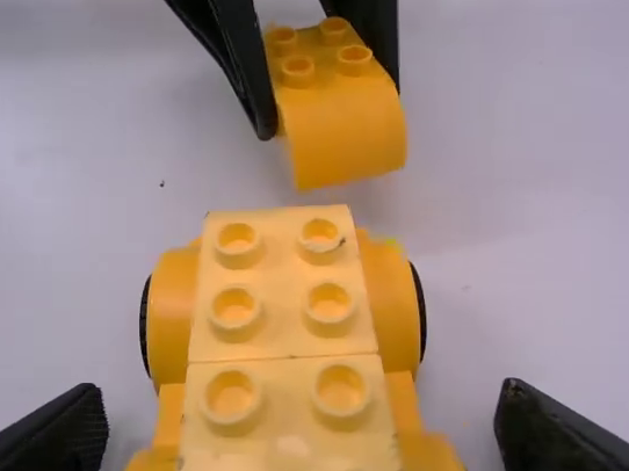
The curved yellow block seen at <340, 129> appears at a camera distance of 11.9 cm.
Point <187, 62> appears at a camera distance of 23.3 cm.
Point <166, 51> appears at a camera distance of 24.2 cm.
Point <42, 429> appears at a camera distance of 7.1 cm.
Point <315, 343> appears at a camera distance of 7.5 cm.
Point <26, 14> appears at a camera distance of 28.0 cm.
